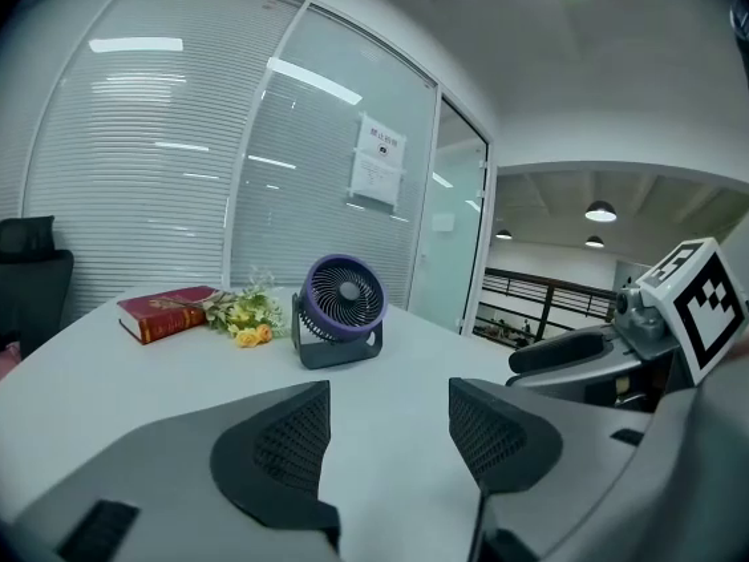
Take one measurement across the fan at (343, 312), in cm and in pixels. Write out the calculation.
True size ≈ 15.7 cm
Edge pixels: (292, 312), (384, 312)
Size in the image = 384 - 292 = 92 px
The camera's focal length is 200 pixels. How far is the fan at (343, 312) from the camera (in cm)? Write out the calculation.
Distance from the camera = focal length · true size / size in the image = 200 · 15.7 / 92 = 34.1 cm
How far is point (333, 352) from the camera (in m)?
0.346
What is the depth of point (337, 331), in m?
0.298
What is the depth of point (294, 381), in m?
0.272
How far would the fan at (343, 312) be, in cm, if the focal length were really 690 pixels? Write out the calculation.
Distance from the camera = focal length · true size / size in the image = 690 · 15.7 / 92 = 117.8 cm
